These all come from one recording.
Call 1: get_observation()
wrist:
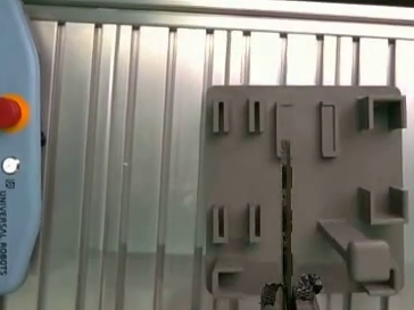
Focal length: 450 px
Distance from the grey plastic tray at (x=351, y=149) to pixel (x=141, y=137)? 8.7 in
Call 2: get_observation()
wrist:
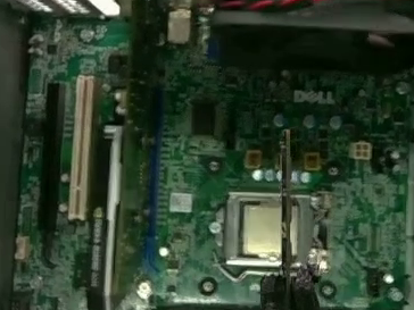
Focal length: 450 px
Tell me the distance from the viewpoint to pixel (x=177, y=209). 11.4 in
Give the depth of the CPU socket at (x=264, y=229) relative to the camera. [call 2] 11.1 in
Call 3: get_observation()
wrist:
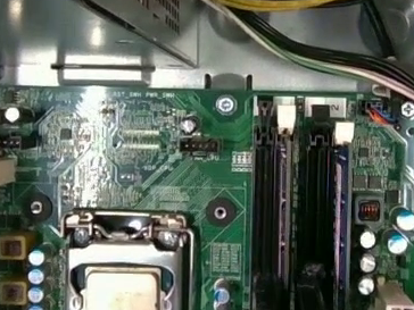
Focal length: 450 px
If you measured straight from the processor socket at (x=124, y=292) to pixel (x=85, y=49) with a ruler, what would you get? 3.9 in
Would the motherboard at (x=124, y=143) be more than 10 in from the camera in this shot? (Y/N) N
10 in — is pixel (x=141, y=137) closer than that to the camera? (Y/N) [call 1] N
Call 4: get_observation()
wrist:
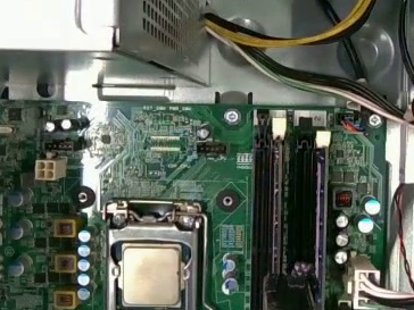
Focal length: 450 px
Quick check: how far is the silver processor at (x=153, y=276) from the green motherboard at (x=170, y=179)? 1.9 in
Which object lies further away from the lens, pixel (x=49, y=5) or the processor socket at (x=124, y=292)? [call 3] the processor socket at (x=124, y=292)
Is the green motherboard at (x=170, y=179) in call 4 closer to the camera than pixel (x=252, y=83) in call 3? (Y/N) N
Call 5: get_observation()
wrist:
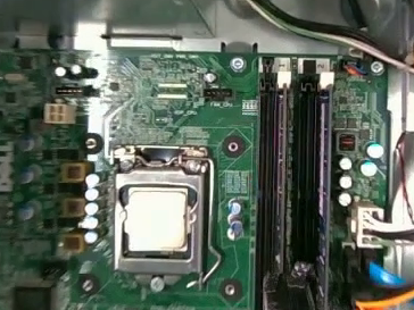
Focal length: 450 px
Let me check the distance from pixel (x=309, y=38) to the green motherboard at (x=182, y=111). 3.0 in
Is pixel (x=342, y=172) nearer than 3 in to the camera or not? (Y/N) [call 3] N
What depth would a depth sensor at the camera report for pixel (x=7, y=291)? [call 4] 10.0 in
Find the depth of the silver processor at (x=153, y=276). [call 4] 9.4 in
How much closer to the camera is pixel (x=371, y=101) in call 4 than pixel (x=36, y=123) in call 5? 1.3 in
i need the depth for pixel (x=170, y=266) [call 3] 7.3 in
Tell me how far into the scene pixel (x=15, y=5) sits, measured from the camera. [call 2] 10.5 in
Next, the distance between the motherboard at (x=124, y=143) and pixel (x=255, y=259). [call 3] 2.7 in
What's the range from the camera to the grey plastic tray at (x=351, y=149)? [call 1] 18.2 in
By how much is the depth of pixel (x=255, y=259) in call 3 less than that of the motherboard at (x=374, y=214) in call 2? 4.4 in
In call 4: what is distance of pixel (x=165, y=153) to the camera 9.4 in
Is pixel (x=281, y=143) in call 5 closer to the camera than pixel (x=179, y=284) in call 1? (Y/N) Y
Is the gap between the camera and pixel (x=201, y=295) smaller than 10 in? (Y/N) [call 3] Y
